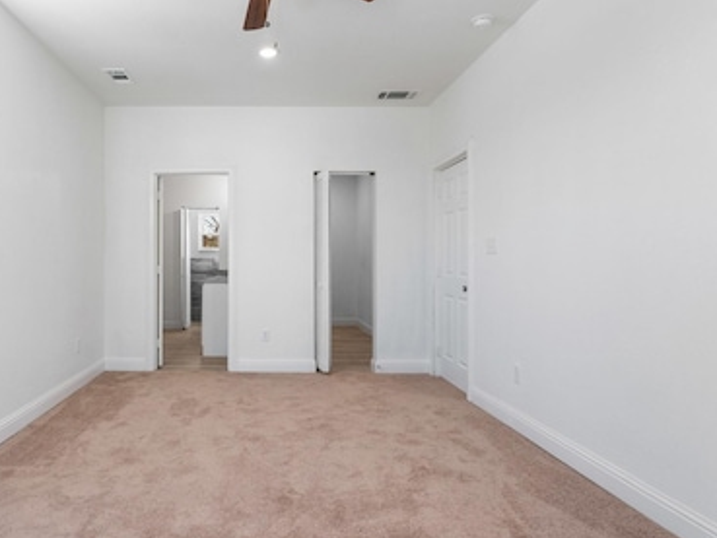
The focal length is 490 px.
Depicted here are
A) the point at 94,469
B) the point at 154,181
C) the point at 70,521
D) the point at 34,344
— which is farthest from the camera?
the point at 154,181

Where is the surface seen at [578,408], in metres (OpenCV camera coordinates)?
(1.09, 0.72, 2.84)

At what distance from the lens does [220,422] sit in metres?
3.24

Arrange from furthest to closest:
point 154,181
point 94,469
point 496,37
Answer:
point 154,181 > point 496,37 > point 94,469

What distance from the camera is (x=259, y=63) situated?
144 inches

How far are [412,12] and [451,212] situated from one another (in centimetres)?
190

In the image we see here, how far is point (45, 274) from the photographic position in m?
3.22

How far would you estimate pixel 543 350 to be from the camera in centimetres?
317

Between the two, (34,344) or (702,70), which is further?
(34,344)

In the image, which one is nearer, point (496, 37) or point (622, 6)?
point (622, 6)

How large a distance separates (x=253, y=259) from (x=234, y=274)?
0.81 ft

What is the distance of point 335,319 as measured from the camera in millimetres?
8664

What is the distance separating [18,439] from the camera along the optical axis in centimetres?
266

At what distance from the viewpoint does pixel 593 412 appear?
272cm

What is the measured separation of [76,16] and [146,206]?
2.07 meters

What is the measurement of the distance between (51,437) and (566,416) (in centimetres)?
296

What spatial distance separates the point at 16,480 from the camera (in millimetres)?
2172

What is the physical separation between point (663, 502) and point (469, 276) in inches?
81.2

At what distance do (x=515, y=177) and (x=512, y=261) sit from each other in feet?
1.79

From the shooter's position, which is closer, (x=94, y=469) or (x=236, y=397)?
(x=94, y=469)

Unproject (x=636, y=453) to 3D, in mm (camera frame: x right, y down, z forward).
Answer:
(1166, 801, 2447)

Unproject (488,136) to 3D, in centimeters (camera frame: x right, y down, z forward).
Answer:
(90, -97, 383)

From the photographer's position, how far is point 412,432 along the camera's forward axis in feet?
10.8
